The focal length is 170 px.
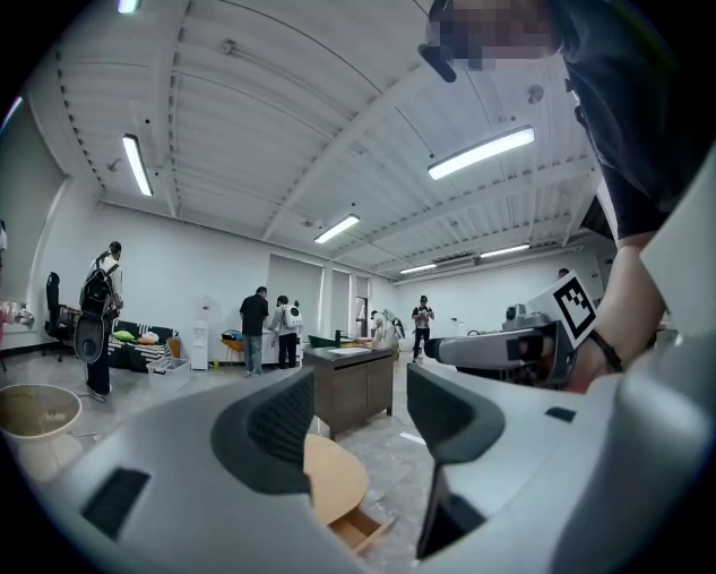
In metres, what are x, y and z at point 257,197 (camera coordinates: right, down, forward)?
(-1.605, -1.420, 2.314)

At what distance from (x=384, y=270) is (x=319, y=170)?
375.6 centimetres

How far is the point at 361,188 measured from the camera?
88.74 inches

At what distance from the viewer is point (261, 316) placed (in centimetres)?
256.5

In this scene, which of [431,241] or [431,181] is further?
[431,241]

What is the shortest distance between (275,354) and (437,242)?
14.119ft

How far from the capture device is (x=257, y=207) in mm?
2572

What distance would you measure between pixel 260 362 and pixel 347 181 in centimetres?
305.2

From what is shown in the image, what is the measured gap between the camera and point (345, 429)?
3.681 ft

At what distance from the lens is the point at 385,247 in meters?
4.226

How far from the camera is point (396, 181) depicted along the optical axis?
2094mm

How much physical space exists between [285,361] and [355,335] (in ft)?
7.702

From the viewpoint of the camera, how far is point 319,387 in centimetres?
122.1

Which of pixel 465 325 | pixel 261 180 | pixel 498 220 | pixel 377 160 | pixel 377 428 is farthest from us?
pixel 465 325

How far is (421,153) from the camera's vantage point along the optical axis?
1.603m

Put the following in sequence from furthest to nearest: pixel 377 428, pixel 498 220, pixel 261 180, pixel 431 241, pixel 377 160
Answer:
1. pixel 431 241
2. pixel 498 220
3. pixel 261 180
4. pixel 377 160
5. pixel 377 428

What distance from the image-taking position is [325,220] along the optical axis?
10.024 ft

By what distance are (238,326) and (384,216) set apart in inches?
137.08

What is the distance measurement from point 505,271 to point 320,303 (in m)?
5.110

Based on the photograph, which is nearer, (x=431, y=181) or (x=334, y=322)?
(x=431, y=181)

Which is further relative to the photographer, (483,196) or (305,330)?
(305,330)

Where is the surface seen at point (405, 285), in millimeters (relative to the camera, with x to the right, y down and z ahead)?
(1600, -37, 5637)

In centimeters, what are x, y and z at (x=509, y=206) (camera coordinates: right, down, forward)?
(266.6, -141.3, 224.3)
